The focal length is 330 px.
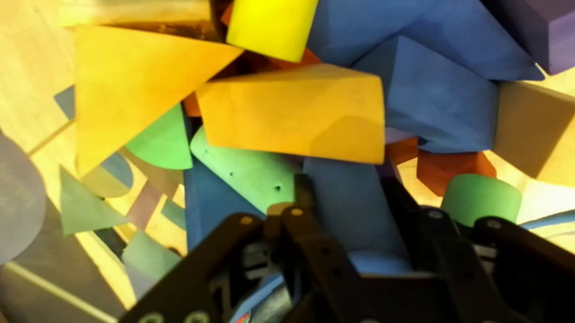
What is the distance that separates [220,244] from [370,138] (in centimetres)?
7.8

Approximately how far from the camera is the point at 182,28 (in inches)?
6.03

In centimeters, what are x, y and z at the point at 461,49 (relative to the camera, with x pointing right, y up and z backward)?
(8.5, 5.6, -16.2)

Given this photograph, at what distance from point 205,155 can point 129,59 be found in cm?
6.9

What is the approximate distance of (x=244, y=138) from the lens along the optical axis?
0.166 metres

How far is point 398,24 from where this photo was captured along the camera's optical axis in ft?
0.506

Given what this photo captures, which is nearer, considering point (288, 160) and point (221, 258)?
point (221, 258)

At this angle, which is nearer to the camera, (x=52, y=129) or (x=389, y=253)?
(x=389, y=253)

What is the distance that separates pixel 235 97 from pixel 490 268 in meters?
0.125

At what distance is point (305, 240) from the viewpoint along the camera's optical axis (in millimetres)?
101

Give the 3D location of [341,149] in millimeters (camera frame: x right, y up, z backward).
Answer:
(24, 6, -148)

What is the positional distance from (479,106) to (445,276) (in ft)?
0.389

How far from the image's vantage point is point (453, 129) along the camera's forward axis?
166 millimetres

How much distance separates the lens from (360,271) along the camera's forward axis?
0.113m

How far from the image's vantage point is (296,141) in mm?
153

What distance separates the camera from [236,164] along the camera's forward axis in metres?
0.190

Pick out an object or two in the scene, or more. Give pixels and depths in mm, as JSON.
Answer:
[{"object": "green block", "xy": [249, 168], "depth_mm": 189}, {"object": "blue block", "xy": [352, 202], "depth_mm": 137}, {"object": "orange block", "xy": [292, 114], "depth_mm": 148}]

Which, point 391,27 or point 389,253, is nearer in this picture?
point 389,253
